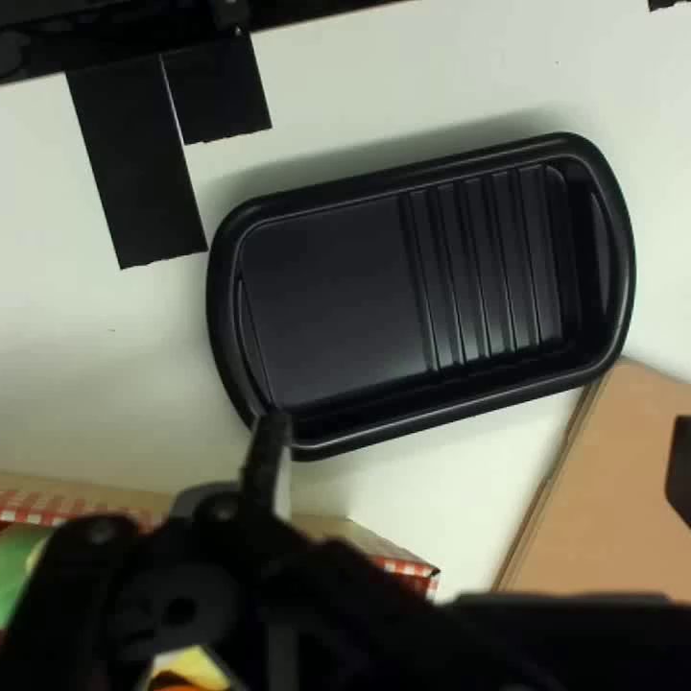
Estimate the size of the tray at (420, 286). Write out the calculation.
True size ≈ 25.4 cm
Edges: (211, 345), (634, 251)
Size in the image = √((634 − 211)² + (345 − 251)²) = 433 px
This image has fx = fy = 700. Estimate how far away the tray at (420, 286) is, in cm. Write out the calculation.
Depth = focal length × true size ÷ size in the image = 700 × 25.4 ÷ 433 = 41.1 cm
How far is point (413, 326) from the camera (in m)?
0.431
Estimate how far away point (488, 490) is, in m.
0.469
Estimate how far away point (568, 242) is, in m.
0.438
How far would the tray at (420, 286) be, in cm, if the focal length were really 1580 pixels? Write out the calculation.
Depth = focal length × true size ÷ size in the image = 1580 × 25.4 ÷ 433 = 92.7 cm
